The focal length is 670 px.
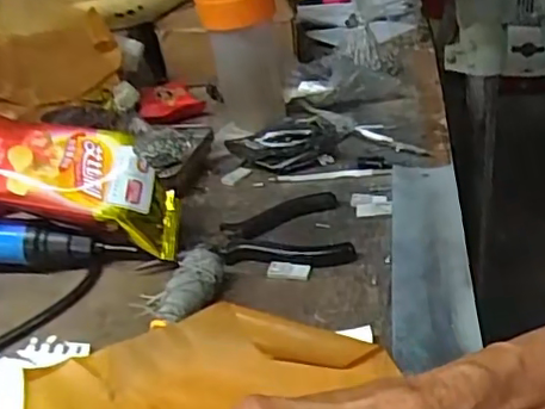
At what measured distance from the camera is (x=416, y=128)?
0.68 m

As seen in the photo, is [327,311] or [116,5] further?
[116,5]

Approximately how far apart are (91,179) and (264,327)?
0.614 feet

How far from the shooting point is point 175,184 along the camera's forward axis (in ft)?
1.97

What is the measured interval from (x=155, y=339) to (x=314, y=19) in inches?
30.40

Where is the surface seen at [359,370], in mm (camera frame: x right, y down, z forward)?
(50, 94, 373)

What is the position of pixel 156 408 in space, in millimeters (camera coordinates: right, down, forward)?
(-64, 114, 378)

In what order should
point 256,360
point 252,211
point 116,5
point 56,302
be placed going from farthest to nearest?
point 116,5, point 252,211, point 56,302, point 256,360

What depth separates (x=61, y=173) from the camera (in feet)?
1.64

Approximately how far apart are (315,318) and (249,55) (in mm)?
357

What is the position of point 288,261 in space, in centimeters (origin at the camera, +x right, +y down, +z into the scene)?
(1.2, 4.1, 47.9)

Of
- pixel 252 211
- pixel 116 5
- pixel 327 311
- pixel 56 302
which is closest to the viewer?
pixel 327 311

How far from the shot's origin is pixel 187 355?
0.40 metres

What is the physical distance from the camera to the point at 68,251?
51.3 cm

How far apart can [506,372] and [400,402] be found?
51 mm

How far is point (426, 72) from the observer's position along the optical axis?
84.9cm

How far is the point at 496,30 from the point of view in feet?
2.38

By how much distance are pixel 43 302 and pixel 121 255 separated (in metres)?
0.06

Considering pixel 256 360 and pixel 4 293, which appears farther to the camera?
pixel 4 293

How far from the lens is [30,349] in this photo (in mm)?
439

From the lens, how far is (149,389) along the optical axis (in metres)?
0.39

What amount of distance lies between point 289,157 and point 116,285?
0.20 metres

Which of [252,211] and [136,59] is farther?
[136,59]
